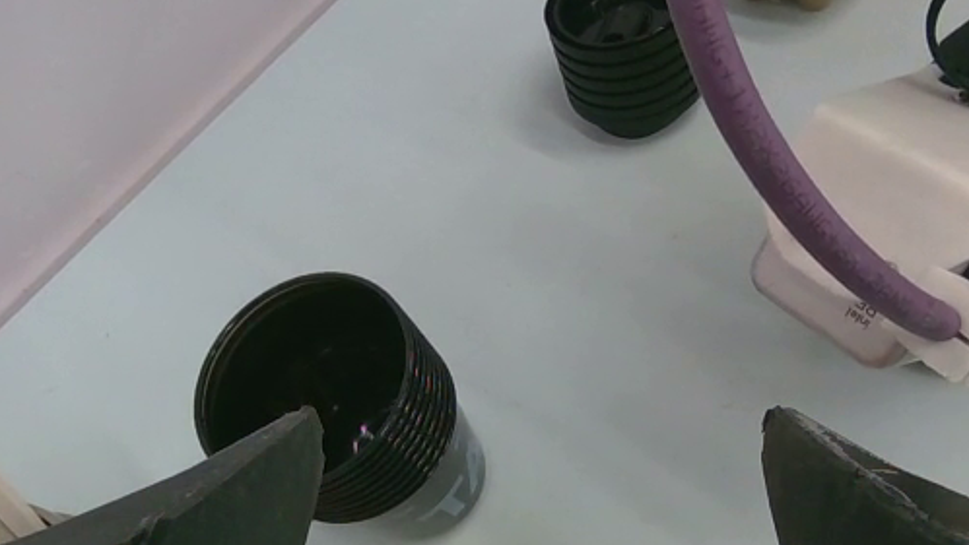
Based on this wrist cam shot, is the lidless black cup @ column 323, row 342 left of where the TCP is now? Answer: yes
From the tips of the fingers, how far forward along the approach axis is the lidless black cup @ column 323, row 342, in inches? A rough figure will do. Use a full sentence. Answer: Looking down the gripper's axis, the fingertips are behind the lidless black cup @ column 323, row 342 by 5 in.
